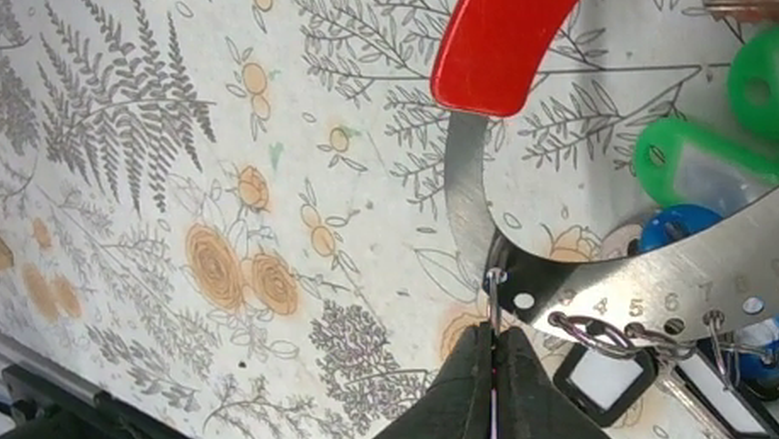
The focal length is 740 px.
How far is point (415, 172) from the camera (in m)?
0.226
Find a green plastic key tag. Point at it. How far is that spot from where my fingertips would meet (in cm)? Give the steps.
Where the fingertips would meet: at (496, 344), depth ≈ 14.9 cm
Green plastic key tag: at (696, 169), depth ≈ 16.0 cm
Forward = object depth − fingertip depth = 16.0 − 14.9 = 1.1 cm
Right of the fingertips ≈ 4.3 cm
Down from the fingertips ≈ -3.7 cm
Distance = √(forward² + right² + down²) = √(1.1² + 4.3² + (-3.7)²) = 5.8 cm
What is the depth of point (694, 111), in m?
0.166
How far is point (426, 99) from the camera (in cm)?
21.3
